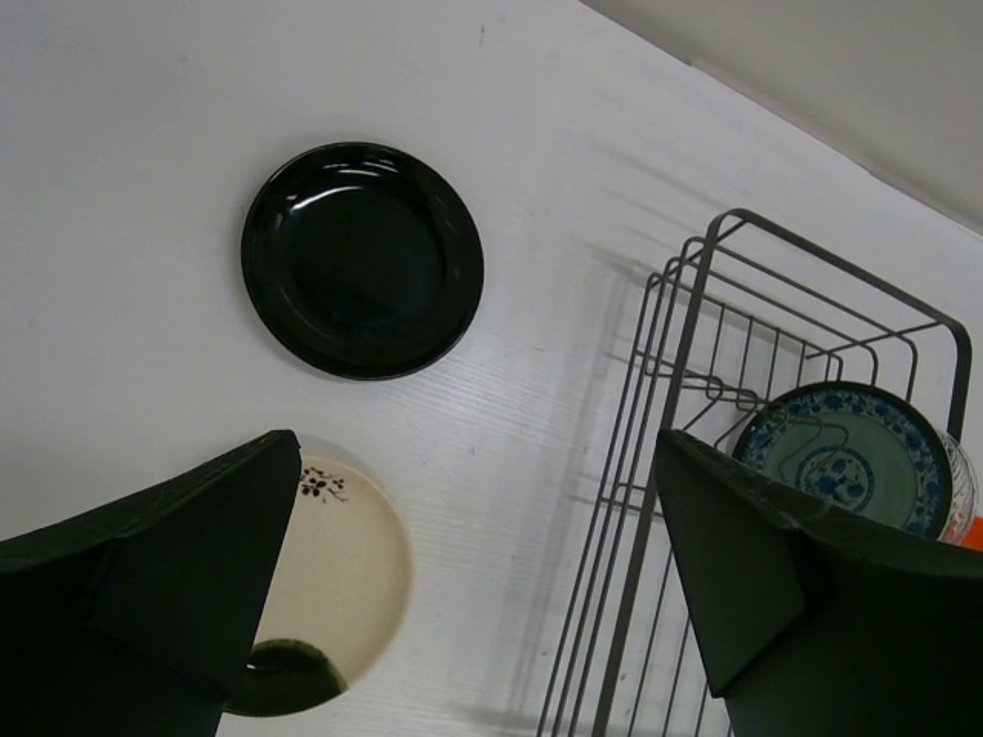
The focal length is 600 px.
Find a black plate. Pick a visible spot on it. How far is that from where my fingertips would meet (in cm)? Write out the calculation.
Where the fingertips would meet: pixel (472, 442), depth ≈ 14.9 cm
Black plate: pixel (363, 261), depth ≈ 38.5 cm
Ahead = object depth - fingertip depth = 38.5 - 14.9 = 23.6 cm
Right of the fingertips ≈ -7.9 cm
Down from the fingertips ≈ -9.0 cm
Total distance = √(ahead² + right² + down²) = √(23.6² + (-7.9)² + (-9.0)²) = 26.5 cm
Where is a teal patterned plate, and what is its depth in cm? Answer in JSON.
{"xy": [840, 441], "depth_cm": 43.9}
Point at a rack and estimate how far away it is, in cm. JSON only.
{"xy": [742, 321], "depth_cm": 50.7}
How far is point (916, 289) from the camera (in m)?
0.594
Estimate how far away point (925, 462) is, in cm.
39.3
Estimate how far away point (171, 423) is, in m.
0.344
